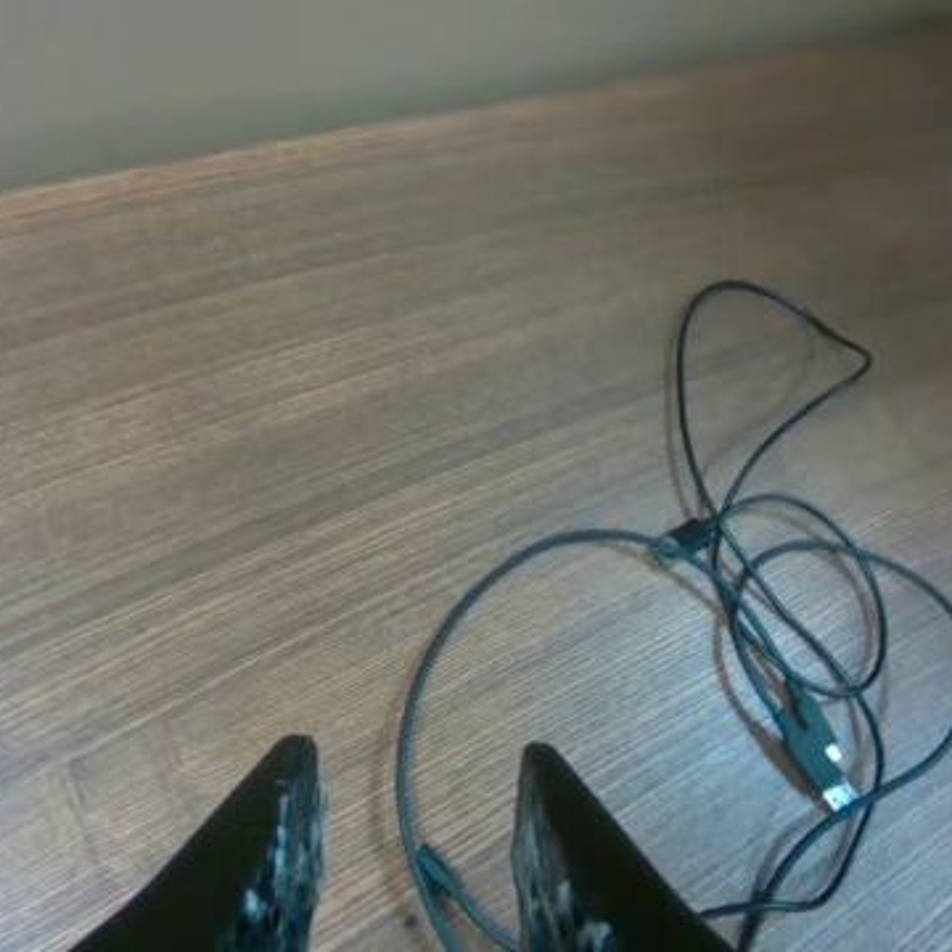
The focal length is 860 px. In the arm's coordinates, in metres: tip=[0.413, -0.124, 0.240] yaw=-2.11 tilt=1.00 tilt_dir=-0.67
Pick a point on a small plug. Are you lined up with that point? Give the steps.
Small plug: at (805, 728)
Where the gripper would land if it went straight down: (279, 917)
Offset right in the picture ≈ 0.233 m
Offset up in the picture ≈ 0.081 m
Picture right, in the arm's axes = (cos(yaw), sin(yaw)) = (cos(-2.11), sin(-2.11)) = (-0.513, -0.858)
Picture up, in the arm's axes = (-sin(yaw), cos(yaw)) = (0.858, -0.513)
Move = offset right * picture right + offset up * picture up = 0.233 * (-0.513, -0.858) + 0.081 * (0.858, -0.513) = (-0.050, -0.241) m
Target = tip + move = (0.413, -0.124) + (-0.050, -0.241) = (0.363, -0.365) m
Distance to move = sqrt((-0.050)^2 + (-0.241)^2) = 0.246 m
Lined up (within 0.02 m)? 0.246 >= 0.02, so no
